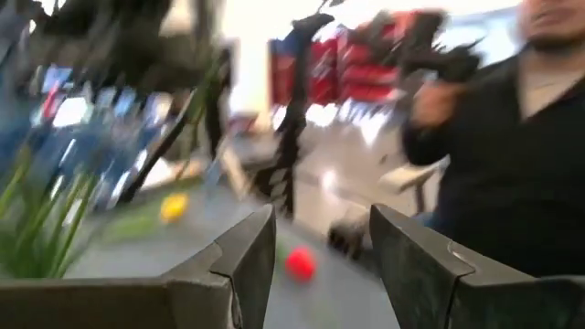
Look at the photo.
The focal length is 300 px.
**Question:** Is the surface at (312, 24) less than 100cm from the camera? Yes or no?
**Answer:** yes

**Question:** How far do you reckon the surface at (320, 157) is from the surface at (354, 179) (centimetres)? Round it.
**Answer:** roughly 74cm

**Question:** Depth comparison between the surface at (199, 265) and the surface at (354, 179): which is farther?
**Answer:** the surface at (354, 179)

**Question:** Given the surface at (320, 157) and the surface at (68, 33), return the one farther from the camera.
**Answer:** the surface at (320, 157)

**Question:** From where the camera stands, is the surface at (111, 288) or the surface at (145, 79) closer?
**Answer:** the surface at (111, 288)

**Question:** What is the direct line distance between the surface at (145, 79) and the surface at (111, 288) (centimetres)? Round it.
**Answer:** roughly 24cm

